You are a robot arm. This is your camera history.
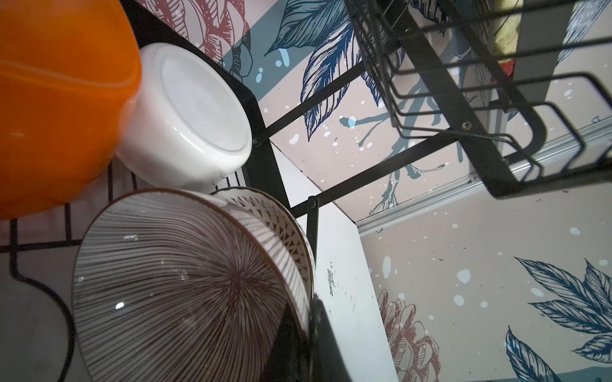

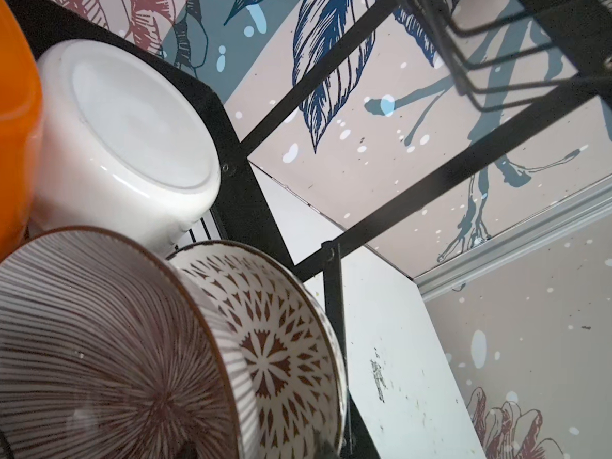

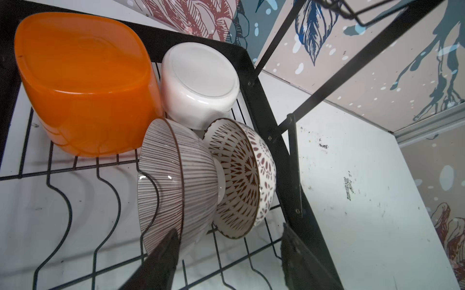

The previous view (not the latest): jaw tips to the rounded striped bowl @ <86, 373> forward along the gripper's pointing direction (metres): 0.04
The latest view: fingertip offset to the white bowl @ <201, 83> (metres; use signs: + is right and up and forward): -0.03, +0.06, +0.14
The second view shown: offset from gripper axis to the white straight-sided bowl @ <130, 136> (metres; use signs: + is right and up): -0.06, +0.06
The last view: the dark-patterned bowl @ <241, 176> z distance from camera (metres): 0.20
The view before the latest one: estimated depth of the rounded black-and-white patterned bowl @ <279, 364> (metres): 0.18
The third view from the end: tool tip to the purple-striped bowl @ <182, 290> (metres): 0.08
